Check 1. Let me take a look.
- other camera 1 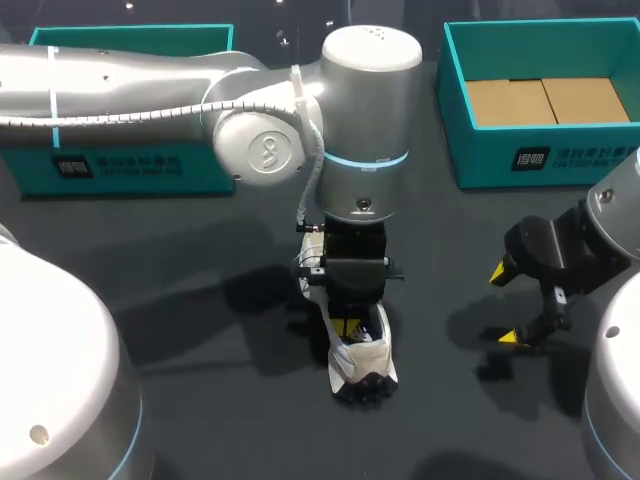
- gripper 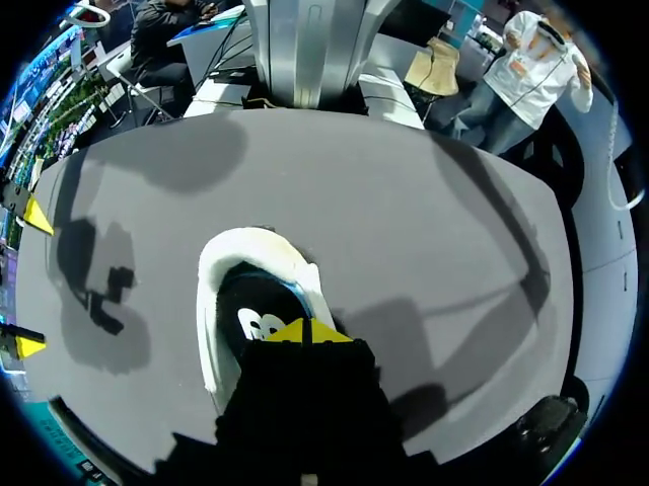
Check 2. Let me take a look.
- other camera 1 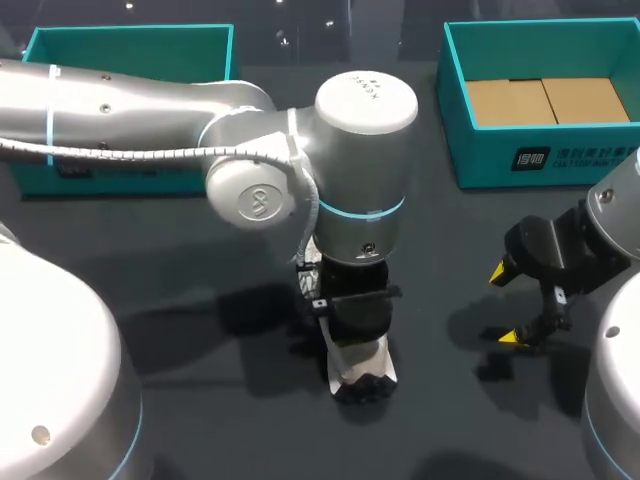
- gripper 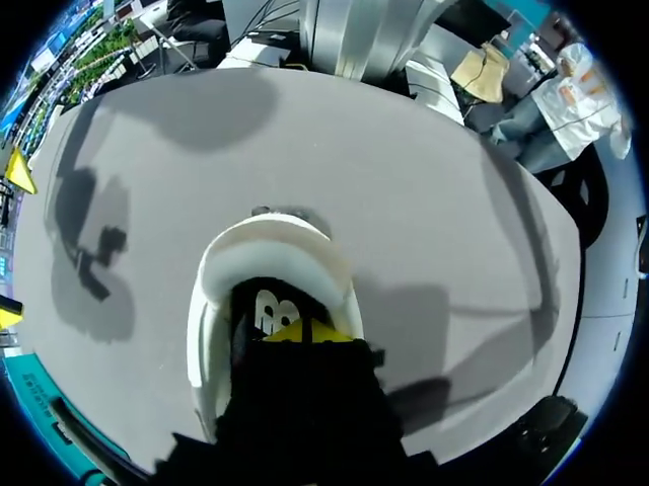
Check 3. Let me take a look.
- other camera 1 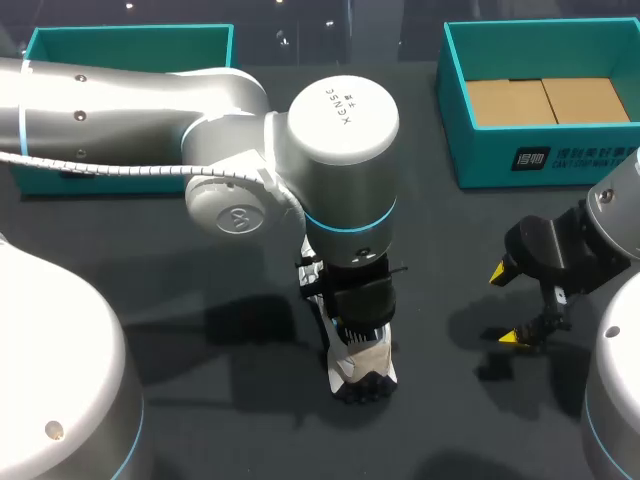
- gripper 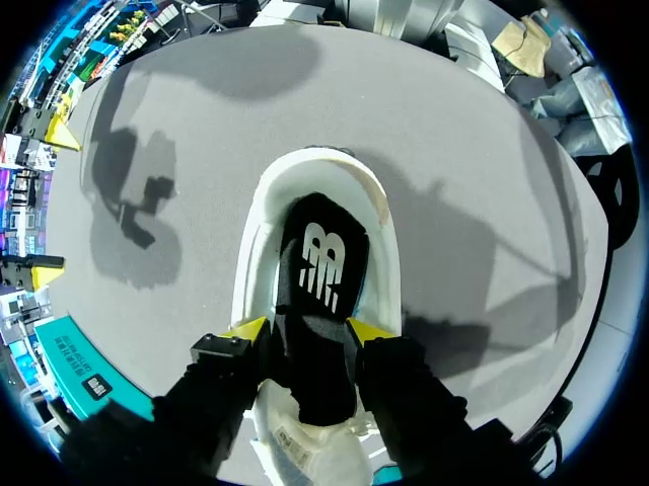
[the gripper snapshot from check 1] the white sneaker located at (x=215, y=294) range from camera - 11 cm
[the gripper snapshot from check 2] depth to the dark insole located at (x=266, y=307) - 12 cm
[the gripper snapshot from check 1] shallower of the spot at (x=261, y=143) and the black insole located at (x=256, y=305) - the black insole located at (x=256, y=305)
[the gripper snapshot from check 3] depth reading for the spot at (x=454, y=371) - 18 cm
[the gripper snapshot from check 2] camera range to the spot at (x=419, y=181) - 20 cm
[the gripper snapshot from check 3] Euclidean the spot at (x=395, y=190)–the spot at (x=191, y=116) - 24 cm
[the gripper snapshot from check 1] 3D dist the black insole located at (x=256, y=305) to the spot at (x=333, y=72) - 61 cm
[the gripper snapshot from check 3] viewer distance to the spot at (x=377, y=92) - 17 cm
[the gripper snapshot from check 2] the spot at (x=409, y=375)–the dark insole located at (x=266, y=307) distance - 16 cm
